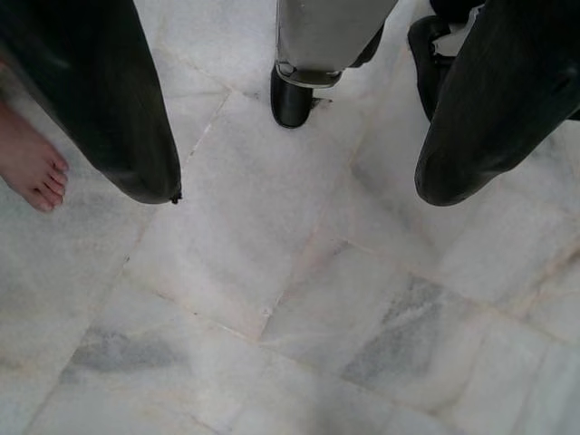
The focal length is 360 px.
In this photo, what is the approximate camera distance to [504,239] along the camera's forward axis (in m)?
0.702

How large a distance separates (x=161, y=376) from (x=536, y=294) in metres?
0.745

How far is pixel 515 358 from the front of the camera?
0.733 meters

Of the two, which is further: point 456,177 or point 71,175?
point 71,175

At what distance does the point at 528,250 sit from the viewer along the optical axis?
2.329 feet

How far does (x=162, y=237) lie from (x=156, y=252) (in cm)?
2.9

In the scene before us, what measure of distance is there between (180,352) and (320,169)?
0.417 m

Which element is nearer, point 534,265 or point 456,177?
point 456,177

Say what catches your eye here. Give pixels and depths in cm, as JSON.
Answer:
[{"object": "marble floor", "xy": [272, 307], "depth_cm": 66.7}]

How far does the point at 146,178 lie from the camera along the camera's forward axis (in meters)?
0.082

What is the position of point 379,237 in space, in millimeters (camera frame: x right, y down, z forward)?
(170, 34, 677)

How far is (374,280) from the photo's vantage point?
0.683 meters

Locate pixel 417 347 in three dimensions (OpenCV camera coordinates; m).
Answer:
(0.253, 0.251, 0.705)

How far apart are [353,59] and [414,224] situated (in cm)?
45.2

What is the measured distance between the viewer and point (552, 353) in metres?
0.743

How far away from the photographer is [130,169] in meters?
0.076

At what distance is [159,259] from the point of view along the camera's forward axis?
0.640 metres

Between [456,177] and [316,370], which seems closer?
[456,177]
